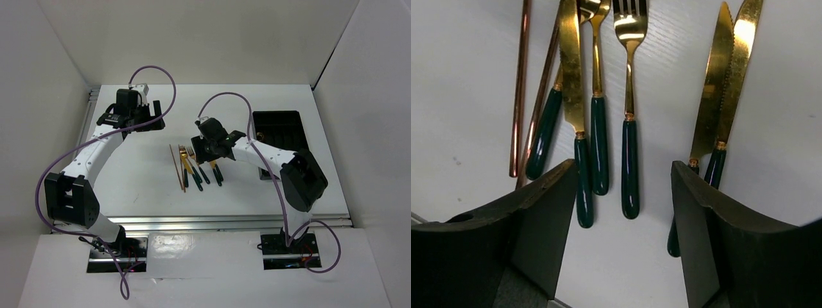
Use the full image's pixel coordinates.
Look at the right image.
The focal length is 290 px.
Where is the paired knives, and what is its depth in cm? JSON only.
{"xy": [732, 65], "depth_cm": 19.6}
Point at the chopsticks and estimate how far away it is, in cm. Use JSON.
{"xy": [523, 65], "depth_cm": 22.6}
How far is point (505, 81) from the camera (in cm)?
23.4
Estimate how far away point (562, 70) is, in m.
0.21
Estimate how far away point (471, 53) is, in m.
0.23
